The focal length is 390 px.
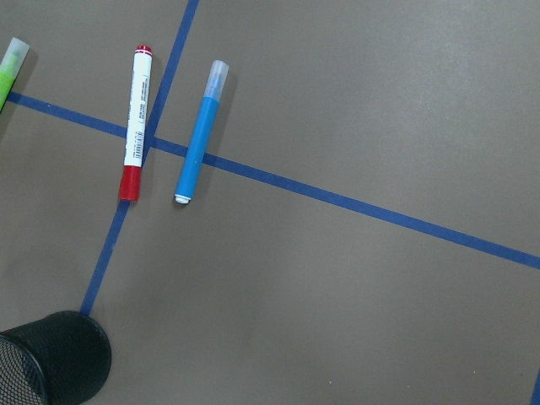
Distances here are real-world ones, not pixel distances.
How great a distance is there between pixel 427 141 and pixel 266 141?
0.476ft

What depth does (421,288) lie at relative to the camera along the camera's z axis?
1.109 feet

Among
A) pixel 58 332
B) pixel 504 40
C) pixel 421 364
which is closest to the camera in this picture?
pixel 58 332

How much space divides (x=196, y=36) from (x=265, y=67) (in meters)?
0.074

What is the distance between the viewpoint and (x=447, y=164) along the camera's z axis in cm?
34.6

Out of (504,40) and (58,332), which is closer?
(58,332)

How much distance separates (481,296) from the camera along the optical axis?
33.4cm

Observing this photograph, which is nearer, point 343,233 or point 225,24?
point 343,233

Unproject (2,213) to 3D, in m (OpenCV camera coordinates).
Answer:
(-0.253, 0.012, 0.365)

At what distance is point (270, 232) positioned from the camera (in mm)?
350

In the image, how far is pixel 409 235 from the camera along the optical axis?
0.343 meters

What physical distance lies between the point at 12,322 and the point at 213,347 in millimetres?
188

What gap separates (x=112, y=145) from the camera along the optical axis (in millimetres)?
366

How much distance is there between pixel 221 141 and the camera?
1.182ft

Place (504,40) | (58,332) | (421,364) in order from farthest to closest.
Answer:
(504,40), (421,364), (58,332)

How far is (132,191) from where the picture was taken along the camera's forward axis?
1.142ft

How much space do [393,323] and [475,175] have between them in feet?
0.488

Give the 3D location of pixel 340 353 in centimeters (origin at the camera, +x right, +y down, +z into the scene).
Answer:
(6.1, 13.2, 33.7)

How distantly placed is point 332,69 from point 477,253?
0.683 feet

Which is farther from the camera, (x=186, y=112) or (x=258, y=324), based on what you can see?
(x=186, y=112)

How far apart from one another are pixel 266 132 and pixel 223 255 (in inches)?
4.69

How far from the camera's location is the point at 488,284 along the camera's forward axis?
13.19 inches

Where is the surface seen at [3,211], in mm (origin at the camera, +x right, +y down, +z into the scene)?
(-251, 10, 366)
